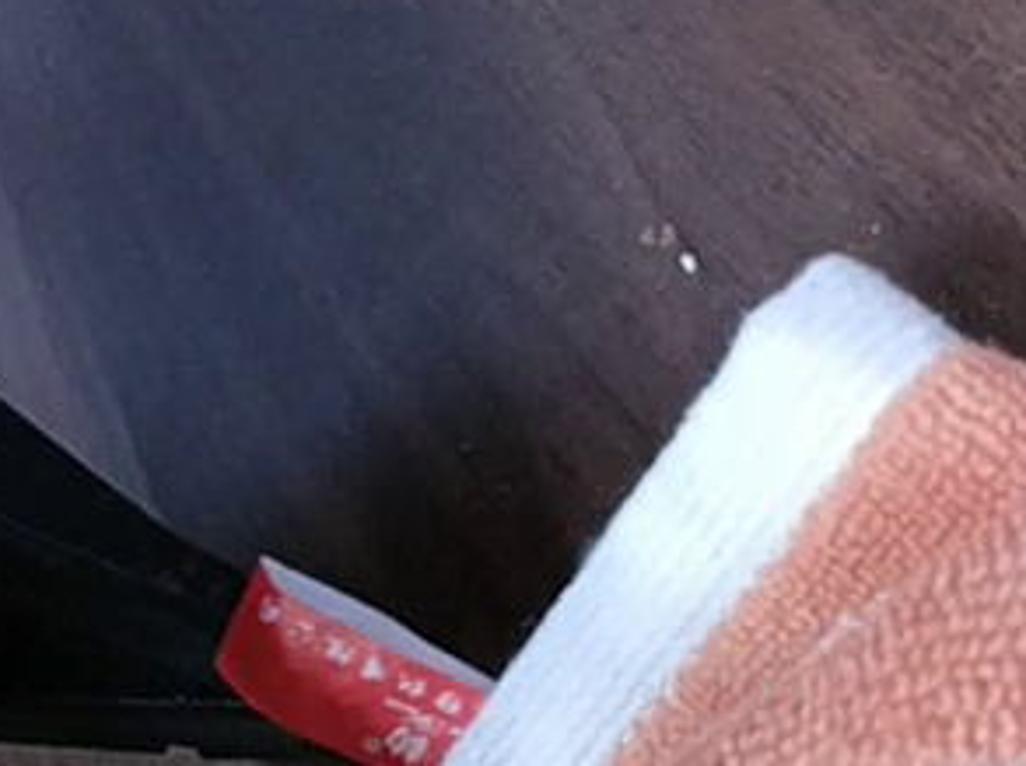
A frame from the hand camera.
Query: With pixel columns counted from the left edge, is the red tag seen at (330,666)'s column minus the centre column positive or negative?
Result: Negative
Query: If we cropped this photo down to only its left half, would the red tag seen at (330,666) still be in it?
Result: Yes
